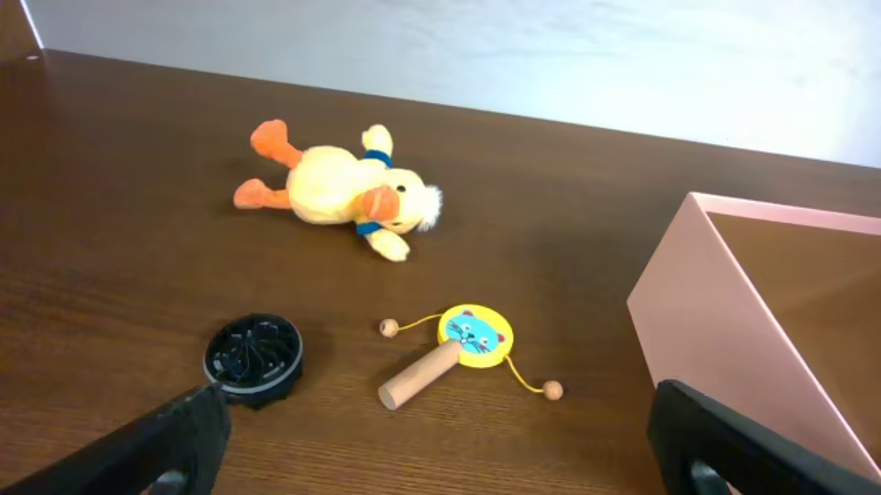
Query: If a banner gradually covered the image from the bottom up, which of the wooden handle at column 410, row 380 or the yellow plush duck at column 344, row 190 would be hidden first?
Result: The wooden handle.
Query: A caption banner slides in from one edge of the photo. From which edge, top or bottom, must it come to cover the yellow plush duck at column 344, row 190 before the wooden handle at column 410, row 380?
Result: Top.
